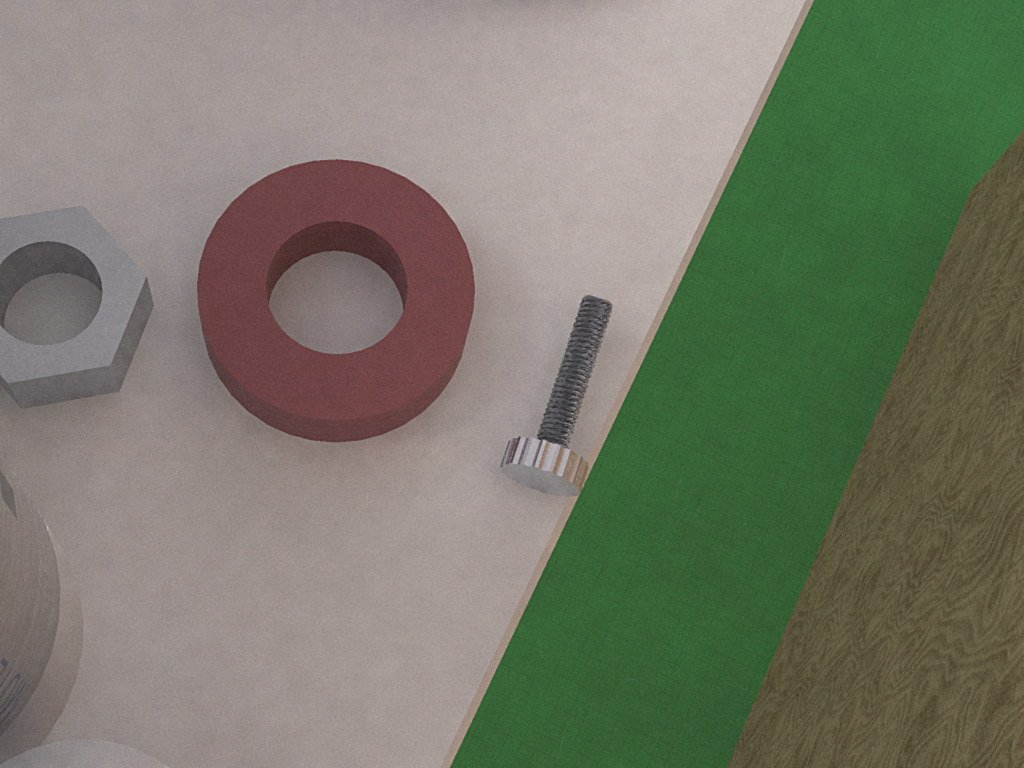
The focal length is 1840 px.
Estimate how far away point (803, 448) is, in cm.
111.3
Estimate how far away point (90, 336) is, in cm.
40.5
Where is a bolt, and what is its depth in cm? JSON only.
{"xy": [550, 446], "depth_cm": 41.0}
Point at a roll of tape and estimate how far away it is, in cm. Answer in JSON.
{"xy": [365, 228], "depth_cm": 42.1}
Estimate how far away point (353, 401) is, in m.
0.408
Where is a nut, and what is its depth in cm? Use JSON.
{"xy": [114, 323], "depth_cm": 40.6}
